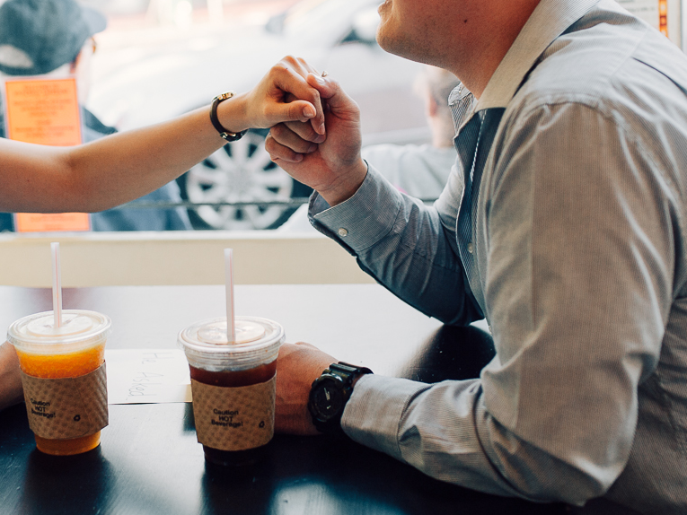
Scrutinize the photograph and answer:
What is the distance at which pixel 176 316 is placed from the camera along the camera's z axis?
1.68 metres

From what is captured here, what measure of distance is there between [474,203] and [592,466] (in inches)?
16.3

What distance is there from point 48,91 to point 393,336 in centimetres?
137

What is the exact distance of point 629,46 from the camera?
1.22 meters

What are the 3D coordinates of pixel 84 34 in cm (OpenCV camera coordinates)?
(-64, -55, 251)

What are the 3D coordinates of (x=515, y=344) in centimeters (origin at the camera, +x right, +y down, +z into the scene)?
(17, 9, 108)

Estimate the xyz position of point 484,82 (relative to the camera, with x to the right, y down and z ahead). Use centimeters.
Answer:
(20, -25, 148)

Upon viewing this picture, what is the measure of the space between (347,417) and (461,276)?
47 centimetres

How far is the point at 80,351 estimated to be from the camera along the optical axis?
1.17m

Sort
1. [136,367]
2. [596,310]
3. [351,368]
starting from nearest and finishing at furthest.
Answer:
[596,310] → [351,368] → [136,367]

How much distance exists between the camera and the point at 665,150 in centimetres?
110

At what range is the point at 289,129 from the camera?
5.32 ft

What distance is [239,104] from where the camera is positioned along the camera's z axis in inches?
66.5

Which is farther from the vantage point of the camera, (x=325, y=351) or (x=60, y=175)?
(x=60, y=175)

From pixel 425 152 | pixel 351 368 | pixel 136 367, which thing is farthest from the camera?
pixel 425 152

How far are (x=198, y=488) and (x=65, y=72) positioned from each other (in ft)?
5.46

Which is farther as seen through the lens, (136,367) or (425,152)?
(425,152)

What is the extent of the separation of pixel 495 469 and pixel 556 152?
1.07ft

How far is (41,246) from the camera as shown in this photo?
2.58 meters

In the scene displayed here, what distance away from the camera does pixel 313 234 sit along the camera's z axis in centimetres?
254

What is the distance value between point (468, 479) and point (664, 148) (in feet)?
1.31

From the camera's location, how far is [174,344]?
1.56 metres
